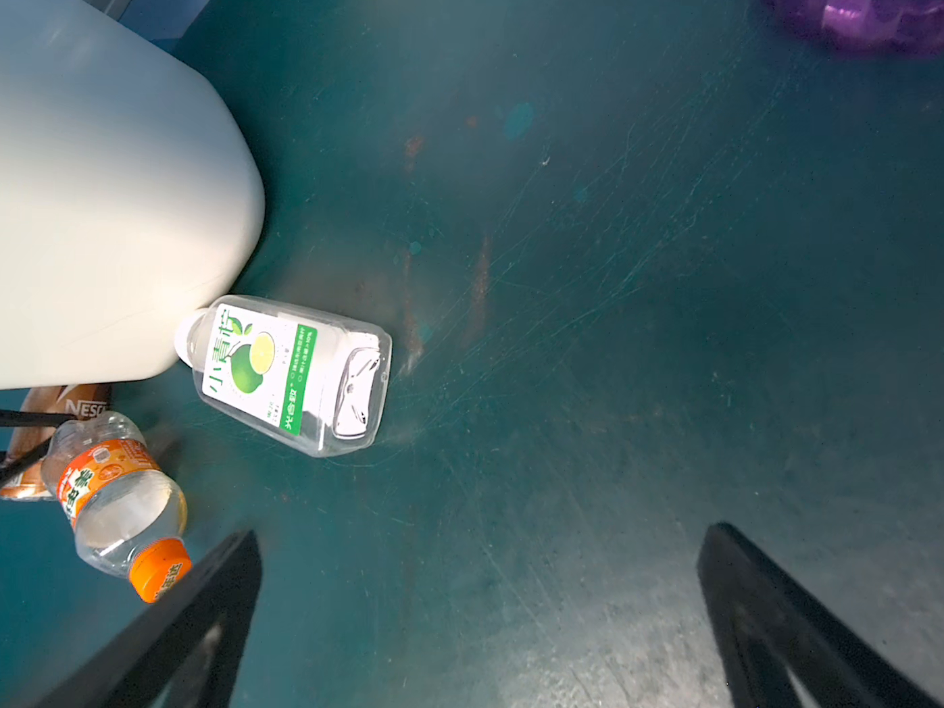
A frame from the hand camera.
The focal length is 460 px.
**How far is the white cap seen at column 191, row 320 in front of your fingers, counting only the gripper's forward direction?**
approx. 21.2 cm

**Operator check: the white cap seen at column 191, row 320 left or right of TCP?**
left

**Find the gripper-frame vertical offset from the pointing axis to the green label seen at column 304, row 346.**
4.1 cm down

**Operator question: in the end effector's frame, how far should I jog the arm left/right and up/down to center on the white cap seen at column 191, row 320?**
18.8 cm left and 6.9 cm down

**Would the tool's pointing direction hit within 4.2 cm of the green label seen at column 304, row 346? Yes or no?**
no

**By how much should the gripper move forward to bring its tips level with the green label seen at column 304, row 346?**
approx. 13.9 cm

